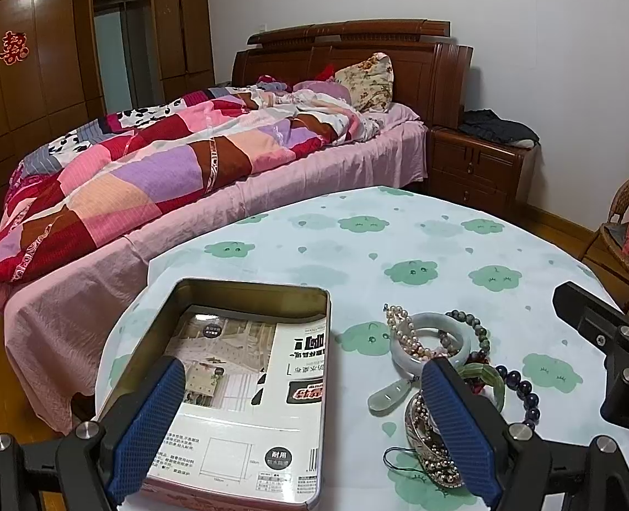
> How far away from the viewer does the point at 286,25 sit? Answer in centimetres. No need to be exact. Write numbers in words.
two hundred thirty-eight centimetres
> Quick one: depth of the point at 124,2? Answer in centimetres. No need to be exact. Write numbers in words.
two hundred fifty-four centimetres
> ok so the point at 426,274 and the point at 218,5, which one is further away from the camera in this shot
the point at 218,5
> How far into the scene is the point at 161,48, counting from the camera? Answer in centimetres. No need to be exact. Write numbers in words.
two hundred sixty-six centimetres
